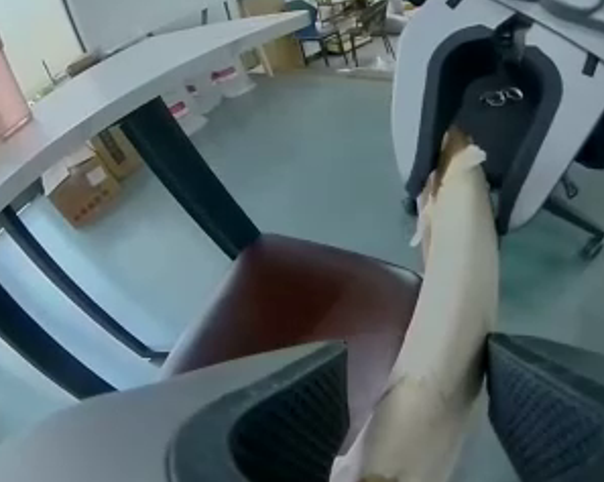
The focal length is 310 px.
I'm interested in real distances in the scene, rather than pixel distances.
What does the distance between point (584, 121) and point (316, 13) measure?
4.15 meters

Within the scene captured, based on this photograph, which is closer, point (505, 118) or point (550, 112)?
point (550, 112)

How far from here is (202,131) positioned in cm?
230.3

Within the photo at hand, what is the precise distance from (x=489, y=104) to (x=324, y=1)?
3829 mm

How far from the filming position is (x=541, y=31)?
8.6cm

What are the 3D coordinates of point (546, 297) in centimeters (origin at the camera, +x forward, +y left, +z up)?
(70.2, -68.7, -19.6)

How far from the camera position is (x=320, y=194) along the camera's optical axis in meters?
1.37

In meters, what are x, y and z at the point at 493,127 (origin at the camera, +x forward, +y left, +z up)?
(0.557, -0.414, 0.255)

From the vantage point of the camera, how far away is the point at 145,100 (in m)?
0.26

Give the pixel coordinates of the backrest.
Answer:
(295, 308)

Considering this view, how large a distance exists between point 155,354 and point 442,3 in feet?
3.96

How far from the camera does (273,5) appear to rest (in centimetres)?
293.0

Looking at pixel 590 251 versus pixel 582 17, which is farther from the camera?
pixel 590 251

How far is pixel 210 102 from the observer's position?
98.58 inches

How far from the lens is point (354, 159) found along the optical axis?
1460 mm

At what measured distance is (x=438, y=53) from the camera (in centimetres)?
11.9

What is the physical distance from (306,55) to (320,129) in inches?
91.29

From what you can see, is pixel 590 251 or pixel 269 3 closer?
pixel 590 251
